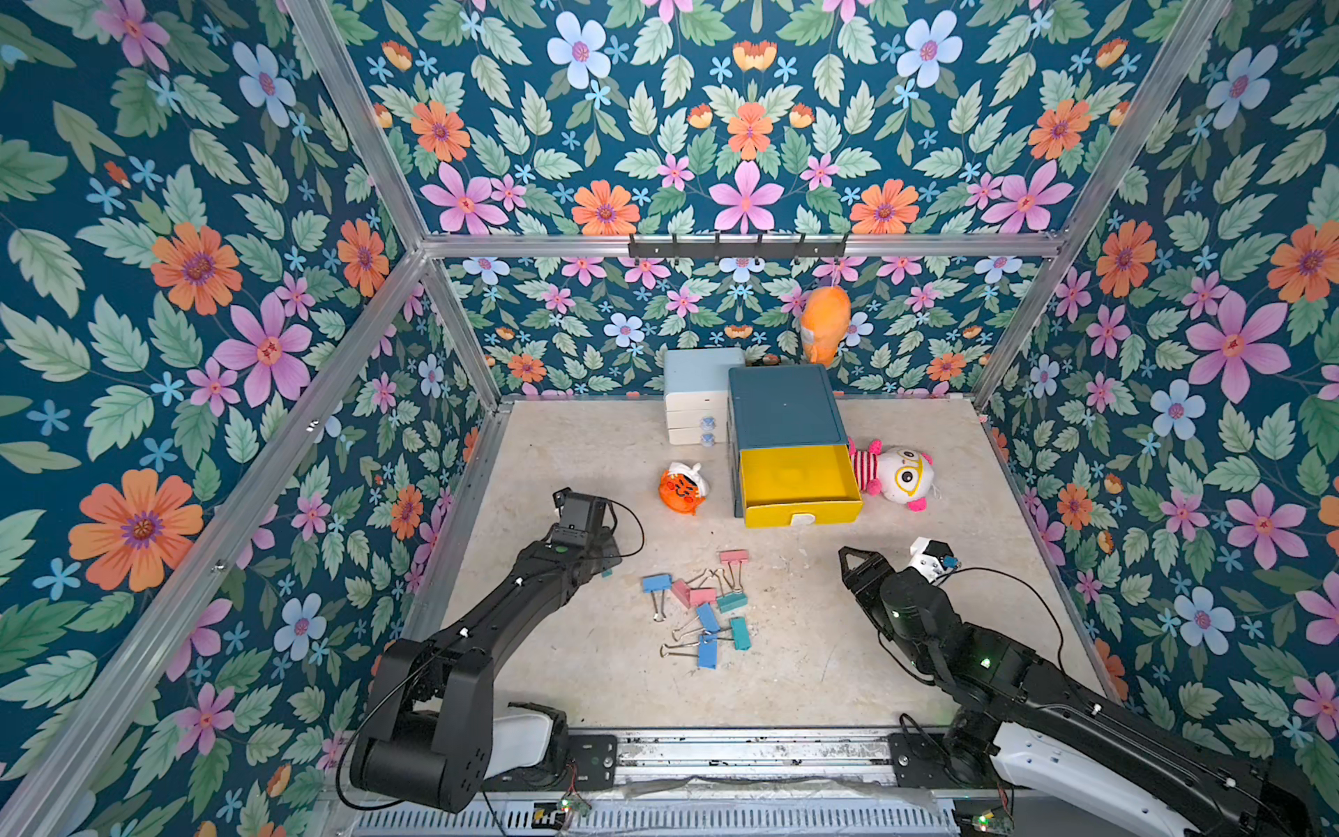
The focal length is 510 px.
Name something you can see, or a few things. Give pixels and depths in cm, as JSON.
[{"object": "blue binder clip bottom", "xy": [708, 645], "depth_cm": 84.5}, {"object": "black hook rail", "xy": [801, 247], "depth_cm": 94.1}]
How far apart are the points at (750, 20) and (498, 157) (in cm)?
44.5
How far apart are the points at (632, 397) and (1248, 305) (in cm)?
107.1
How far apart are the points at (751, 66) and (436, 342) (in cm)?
77.2
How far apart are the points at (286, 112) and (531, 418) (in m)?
0.665
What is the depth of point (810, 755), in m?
0.764
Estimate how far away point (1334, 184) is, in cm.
56.3
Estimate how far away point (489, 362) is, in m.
1.189
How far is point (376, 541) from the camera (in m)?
0.869
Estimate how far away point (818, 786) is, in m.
0.734
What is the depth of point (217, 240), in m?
0.589
